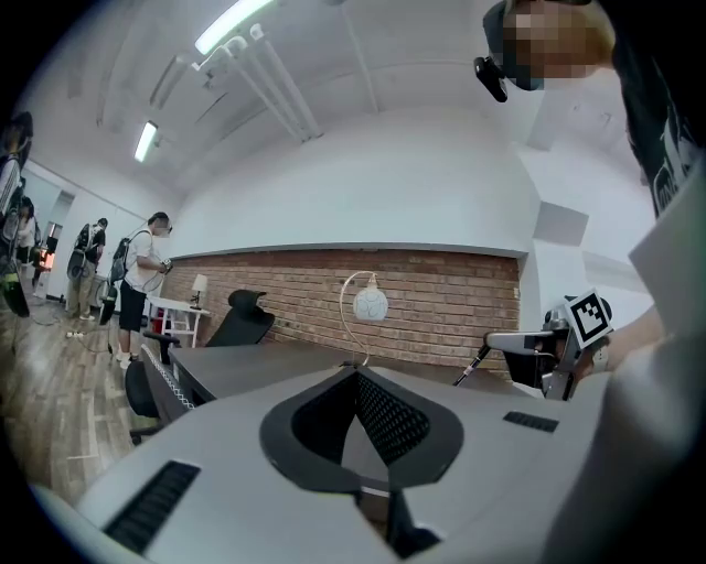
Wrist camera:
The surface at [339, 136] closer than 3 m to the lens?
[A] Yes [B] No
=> [A]
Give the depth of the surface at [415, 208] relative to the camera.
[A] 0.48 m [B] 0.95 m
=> [B]
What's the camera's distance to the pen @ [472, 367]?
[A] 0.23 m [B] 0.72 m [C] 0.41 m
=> [A]
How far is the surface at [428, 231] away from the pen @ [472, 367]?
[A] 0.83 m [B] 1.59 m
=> [A]
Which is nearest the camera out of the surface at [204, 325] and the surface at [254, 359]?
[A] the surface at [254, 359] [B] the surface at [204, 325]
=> [A]
